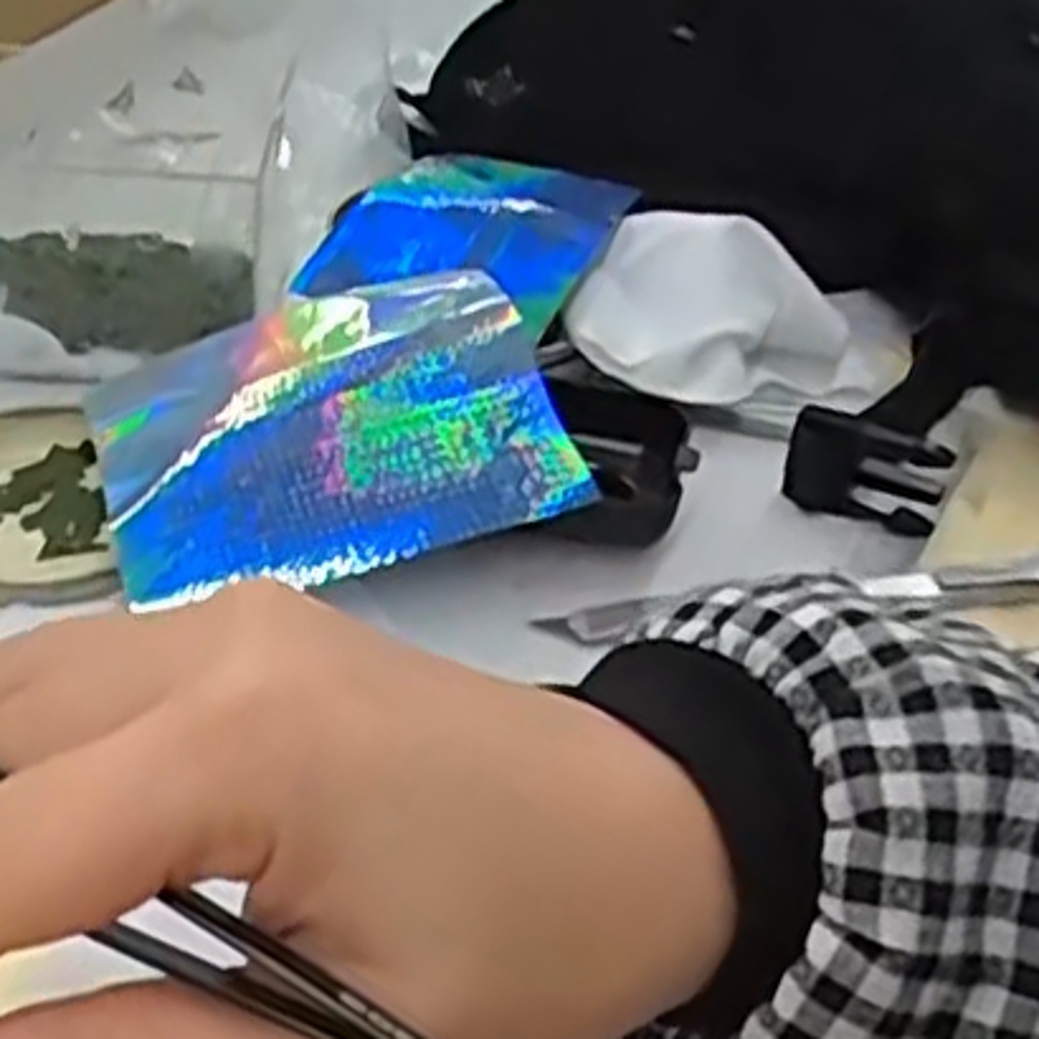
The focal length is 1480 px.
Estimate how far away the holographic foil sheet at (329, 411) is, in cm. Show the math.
Opposite edges: (89, 397), (611, 239)
Actual span ~ 16.4 cm
Span in the image = sqrt((611 - 89)**2 + (397 - 239)**2) = 545 px
Distance from the camera = focal length * actual span / span in the image = 1480 * 16.4 / 545 = 44.5 cm
